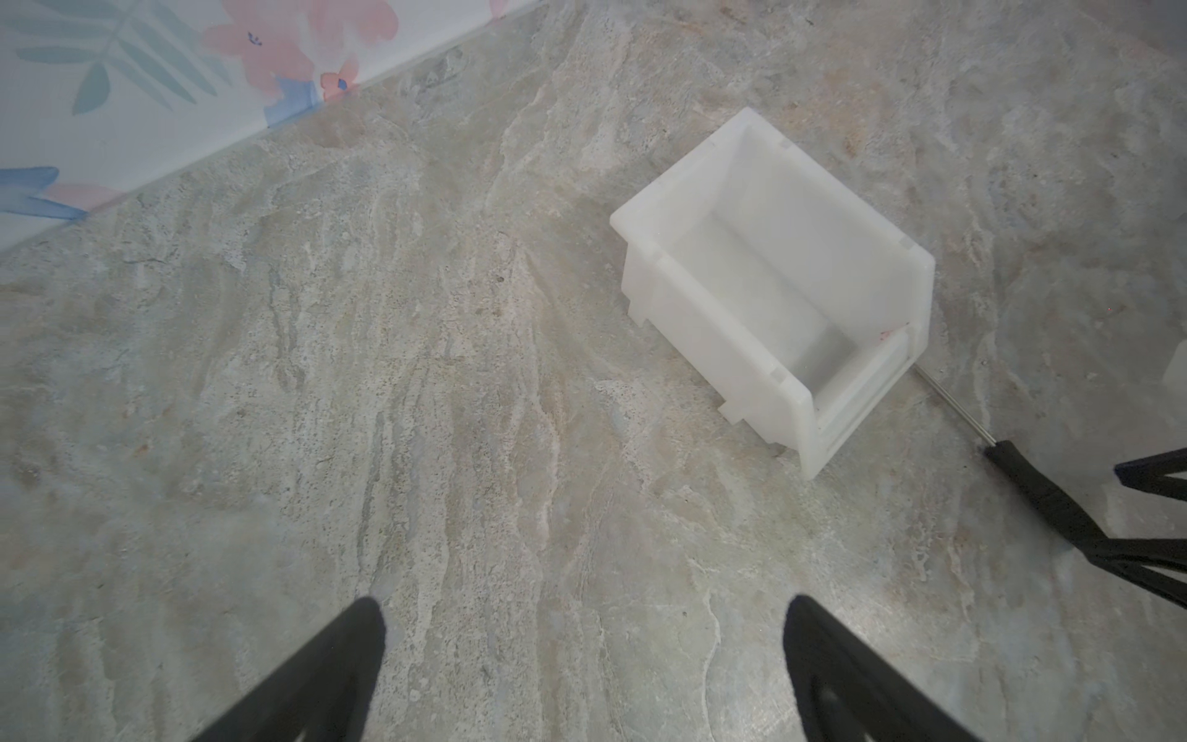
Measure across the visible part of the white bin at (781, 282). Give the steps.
True size ≈ 19.0 cm
Edges: (650, 183), (888, 388)
Size in the image = √((888 - 650)² + (388 - 183)²) = 314 px
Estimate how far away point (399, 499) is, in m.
0.262
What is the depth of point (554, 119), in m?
0.344
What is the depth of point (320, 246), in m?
0.312
